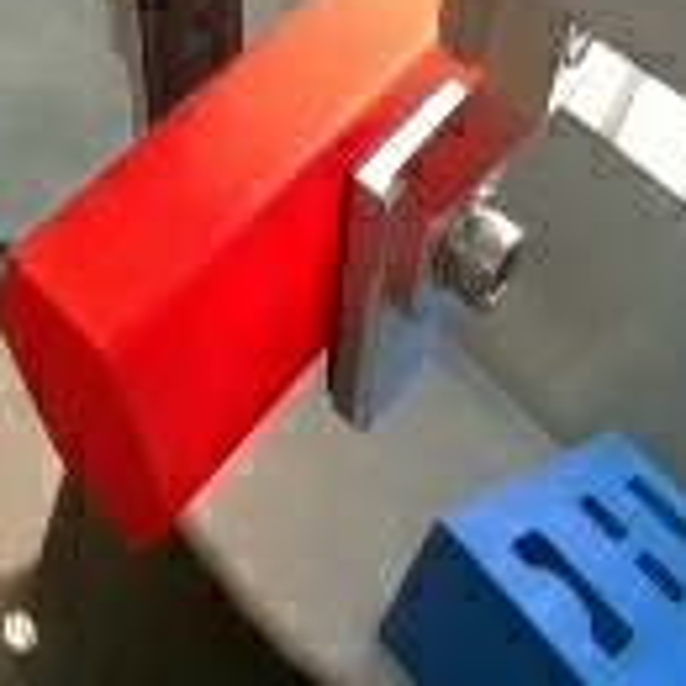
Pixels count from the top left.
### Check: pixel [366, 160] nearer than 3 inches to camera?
Nope.

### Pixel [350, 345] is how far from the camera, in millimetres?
~131 millimetres.

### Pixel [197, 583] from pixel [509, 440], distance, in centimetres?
~37.0 centimetres.

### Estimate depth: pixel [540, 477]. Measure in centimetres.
~40.7 centimetres.

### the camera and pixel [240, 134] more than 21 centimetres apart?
Nope.

